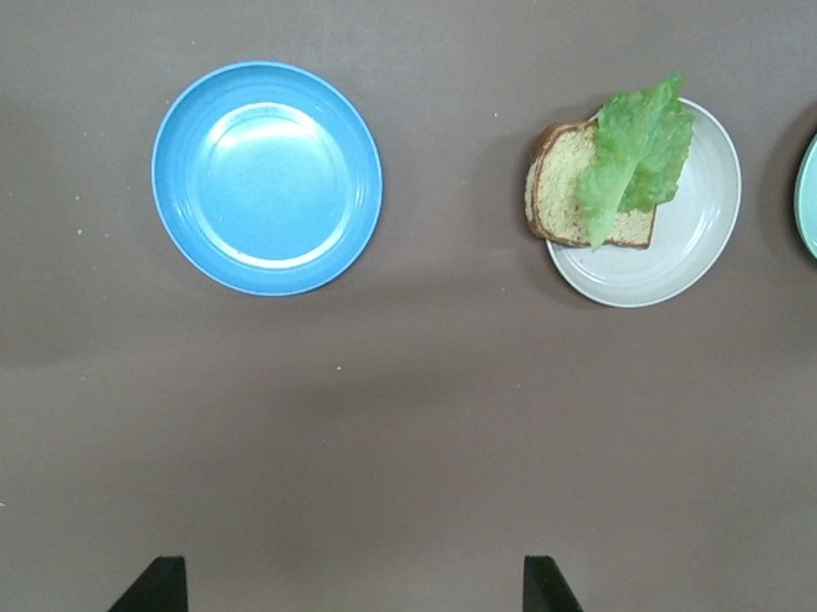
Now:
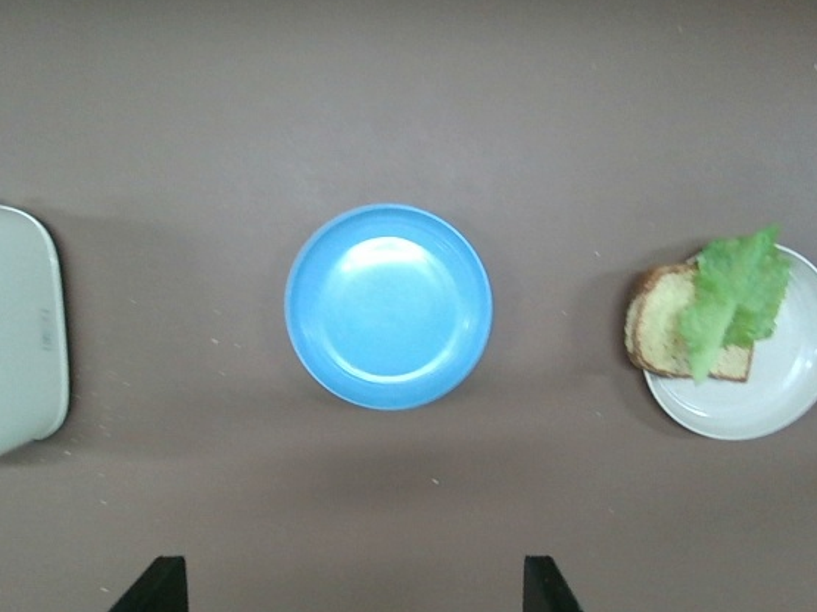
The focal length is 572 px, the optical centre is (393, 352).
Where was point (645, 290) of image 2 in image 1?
[544, 152]
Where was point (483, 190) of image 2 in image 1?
[367, 42]
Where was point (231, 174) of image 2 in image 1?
[67, 28]
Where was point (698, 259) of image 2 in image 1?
[598, 115]
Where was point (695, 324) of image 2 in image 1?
[593, 186]
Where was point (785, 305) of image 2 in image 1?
[688, 164]
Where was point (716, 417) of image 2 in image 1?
[618, 285]
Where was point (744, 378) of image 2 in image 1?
[646, 244]
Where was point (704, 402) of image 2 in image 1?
[607, 271]
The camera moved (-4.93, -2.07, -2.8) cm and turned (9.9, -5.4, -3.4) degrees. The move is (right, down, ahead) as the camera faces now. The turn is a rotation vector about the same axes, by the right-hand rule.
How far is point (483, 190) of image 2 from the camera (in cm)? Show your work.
In image 1: (367, 42)
Lens distortion: small
Corrected for the turn = (367, 42) rotated by (-9.9, 5.4, 3.4) degrees = (435, 160)
Disparity in x = 435 - 483 = -48 px
Pixels from centre = 435 - 393 = 42 px
Depth = (focal length · move right - pixels from centre · move ahead) / disparity = (572 · (-4.93) - 42 · (-2.8)) / (-48) = (-2819.96 - (-117.6)) / (-48) = -2702.36 / (-48) = 56.3 cm
